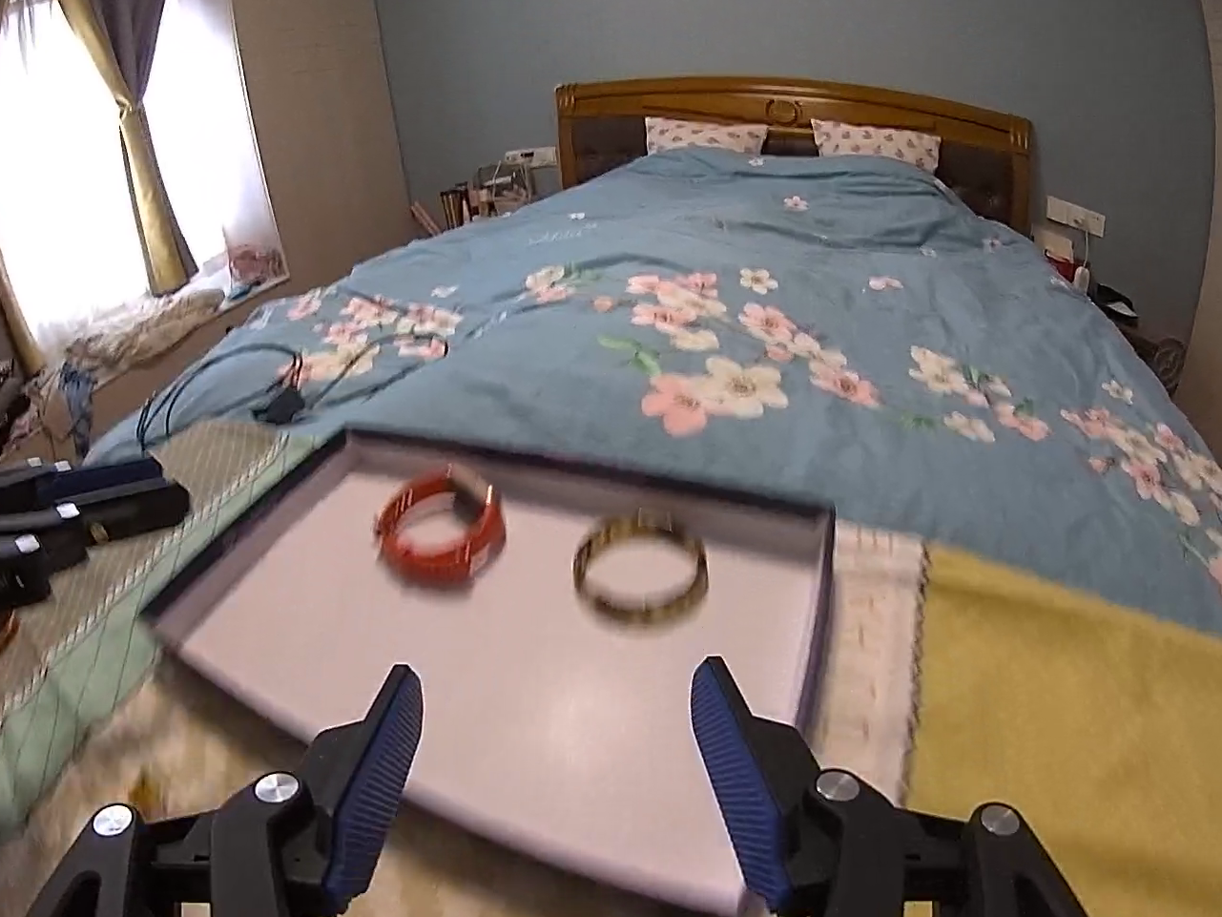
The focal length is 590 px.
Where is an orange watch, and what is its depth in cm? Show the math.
Position in the image: (452, 565)
Edge pixels: (398, 572), (488, 483)
Apparent size = sqrt((488 - 398)**2 + (572 - 483)**2) = 127 px
Real size ~ 6.4 cm
Depth = focal length * real size / apparent size = 590 * 6.4 / 127 = 29.7 cm
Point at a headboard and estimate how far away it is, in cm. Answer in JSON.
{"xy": [600, 117], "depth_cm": 185.1}
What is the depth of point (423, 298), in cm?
103.4
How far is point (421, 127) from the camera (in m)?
2.30
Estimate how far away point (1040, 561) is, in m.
0.34
